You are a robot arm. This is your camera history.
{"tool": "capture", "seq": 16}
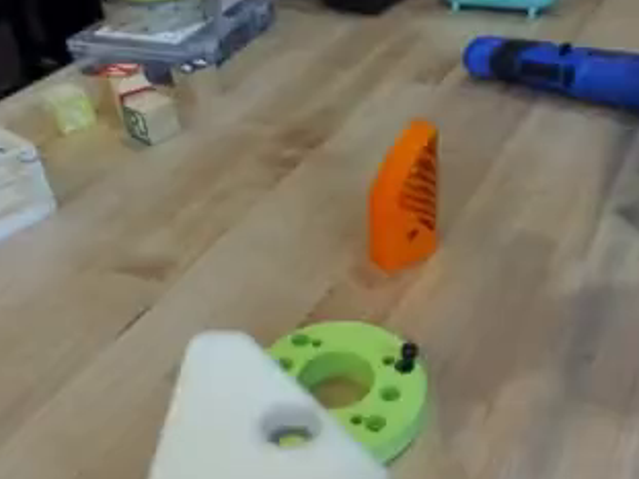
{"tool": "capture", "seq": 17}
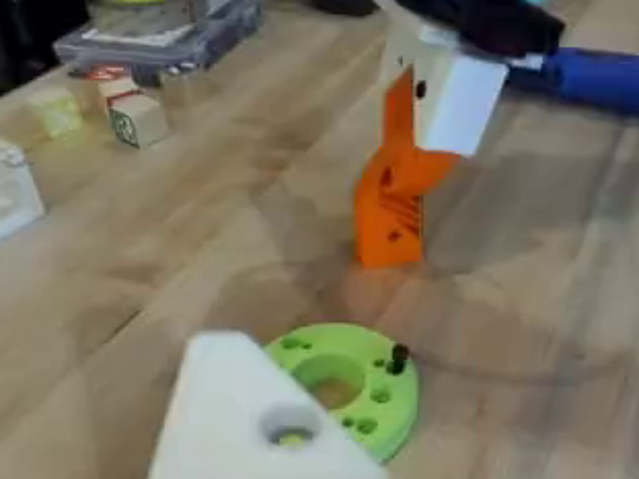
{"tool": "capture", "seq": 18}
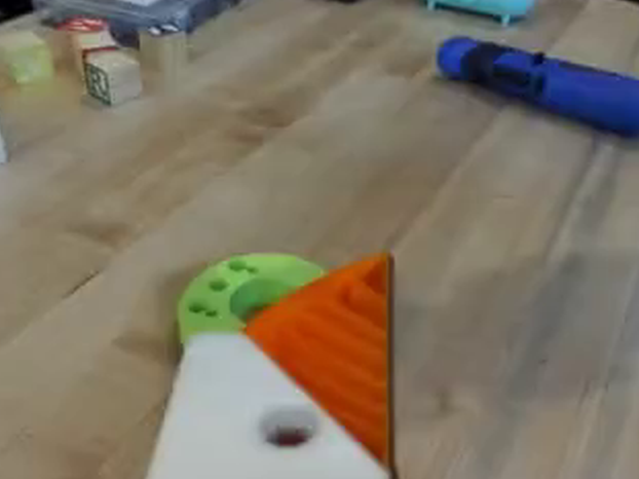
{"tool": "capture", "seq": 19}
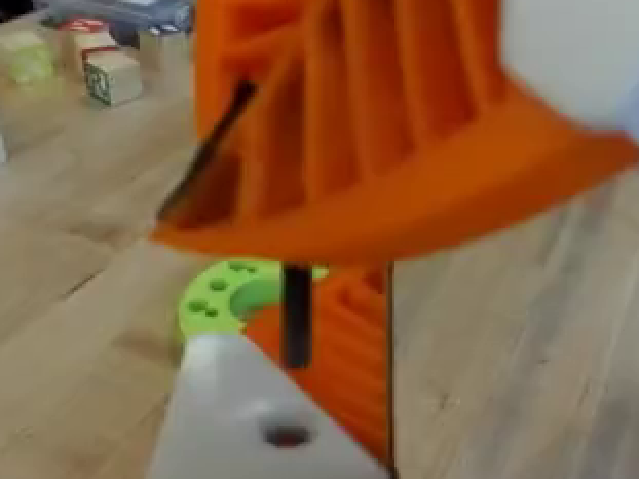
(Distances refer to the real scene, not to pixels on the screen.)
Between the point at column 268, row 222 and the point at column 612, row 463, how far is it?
29.8 cm
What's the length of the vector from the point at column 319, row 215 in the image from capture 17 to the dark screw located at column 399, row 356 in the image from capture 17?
17.4 cm
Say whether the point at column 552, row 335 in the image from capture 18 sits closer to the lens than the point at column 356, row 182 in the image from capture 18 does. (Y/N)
Y
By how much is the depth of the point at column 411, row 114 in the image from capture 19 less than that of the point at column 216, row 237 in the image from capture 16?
41.3 cm
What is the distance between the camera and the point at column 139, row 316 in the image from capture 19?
41.2 cm
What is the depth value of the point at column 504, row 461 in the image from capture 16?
34.1 cm
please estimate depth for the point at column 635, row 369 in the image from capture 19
39.2 cm
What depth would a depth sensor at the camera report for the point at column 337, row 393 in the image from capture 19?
15.0 cm
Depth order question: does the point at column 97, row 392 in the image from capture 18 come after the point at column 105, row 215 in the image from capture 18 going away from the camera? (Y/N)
N
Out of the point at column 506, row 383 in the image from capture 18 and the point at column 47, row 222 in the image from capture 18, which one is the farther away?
the point at column 47, row 222 in the image from capture 18
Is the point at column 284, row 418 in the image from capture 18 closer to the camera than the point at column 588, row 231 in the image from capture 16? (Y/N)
Y
